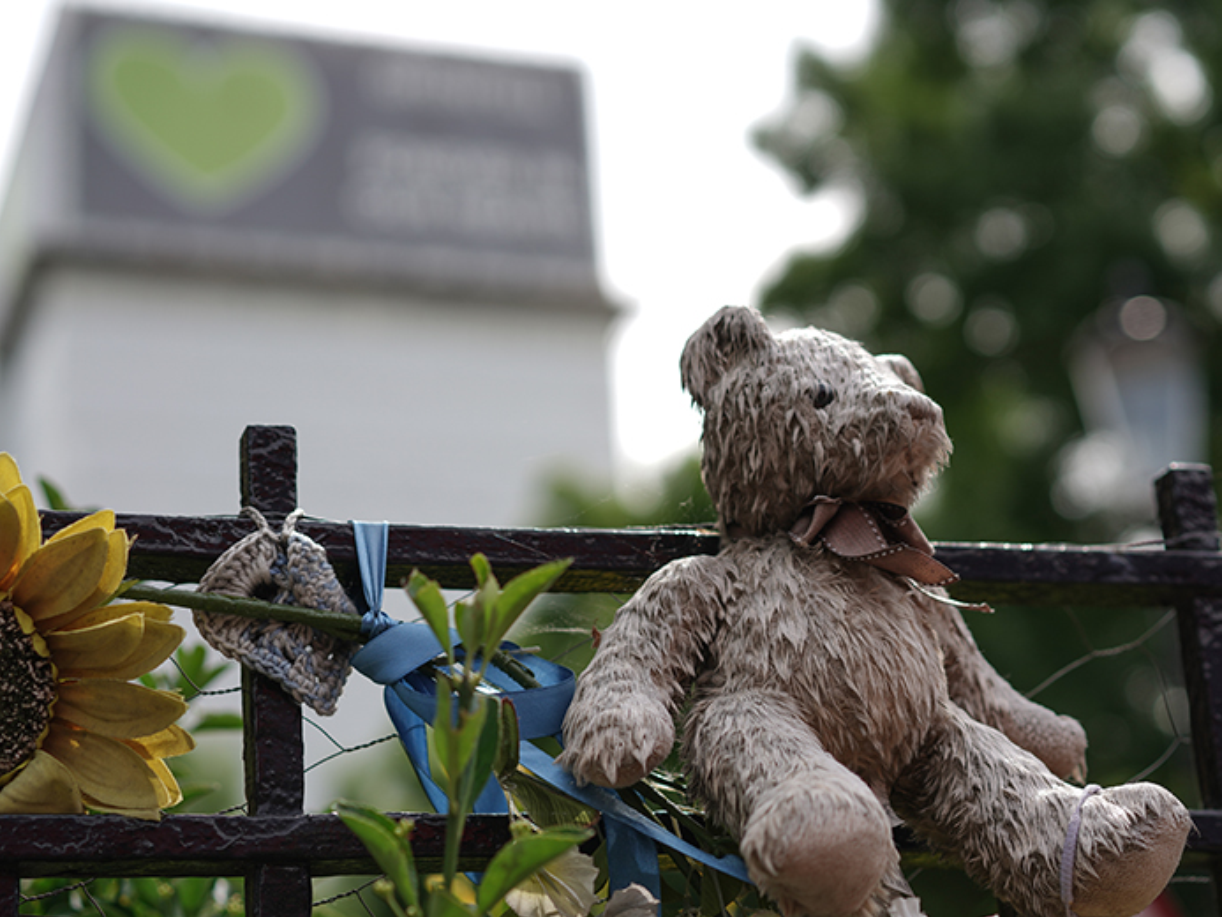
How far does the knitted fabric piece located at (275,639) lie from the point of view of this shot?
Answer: 82.7cm
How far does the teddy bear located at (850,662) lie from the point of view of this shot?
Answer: 82.0cm
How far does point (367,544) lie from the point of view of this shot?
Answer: 85.4cm
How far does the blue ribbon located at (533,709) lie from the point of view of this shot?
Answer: 82.1cm
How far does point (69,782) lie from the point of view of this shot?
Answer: 78.9cm
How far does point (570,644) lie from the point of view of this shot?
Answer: 93.4cm
